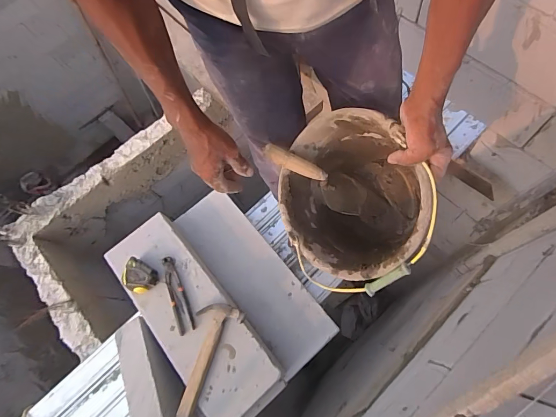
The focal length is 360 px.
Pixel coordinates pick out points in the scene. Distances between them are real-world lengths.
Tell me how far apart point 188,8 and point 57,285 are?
1130 mm

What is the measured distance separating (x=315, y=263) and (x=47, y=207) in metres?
1.137

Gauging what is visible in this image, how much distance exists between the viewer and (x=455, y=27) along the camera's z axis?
1.278ft

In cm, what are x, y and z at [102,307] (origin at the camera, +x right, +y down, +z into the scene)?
(-63.6, 35.7, 144.4)

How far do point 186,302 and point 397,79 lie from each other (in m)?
0.780

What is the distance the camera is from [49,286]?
4.270 feet

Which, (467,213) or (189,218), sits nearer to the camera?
(189,218)

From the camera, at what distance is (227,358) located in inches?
37.90

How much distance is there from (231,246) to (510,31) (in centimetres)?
94.0

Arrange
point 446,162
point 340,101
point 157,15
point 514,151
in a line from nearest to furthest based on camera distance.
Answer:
point 157,15 < point 446,162 < point 340,101 < point 514,151

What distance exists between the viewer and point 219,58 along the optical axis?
0.532 m

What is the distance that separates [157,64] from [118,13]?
0.213 ft

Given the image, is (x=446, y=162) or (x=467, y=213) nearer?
(x=446, y=162)

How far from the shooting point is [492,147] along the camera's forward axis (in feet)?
3.436

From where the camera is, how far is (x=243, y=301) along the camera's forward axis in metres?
1.068

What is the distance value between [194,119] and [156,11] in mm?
139

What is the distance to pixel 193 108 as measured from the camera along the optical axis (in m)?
0.499

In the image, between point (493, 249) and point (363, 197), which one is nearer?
point (363, 197)

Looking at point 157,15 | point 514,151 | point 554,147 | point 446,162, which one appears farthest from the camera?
point 514,151

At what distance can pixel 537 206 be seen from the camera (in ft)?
3.482

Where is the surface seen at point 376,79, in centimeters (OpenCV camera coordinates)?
(18.6, -24.2, 63.5)

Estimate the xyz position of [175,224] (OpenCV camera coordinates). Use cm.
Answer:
(-30.4, 4.2, 113.5)

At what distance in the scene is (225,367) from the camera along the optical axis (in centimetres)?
95.9
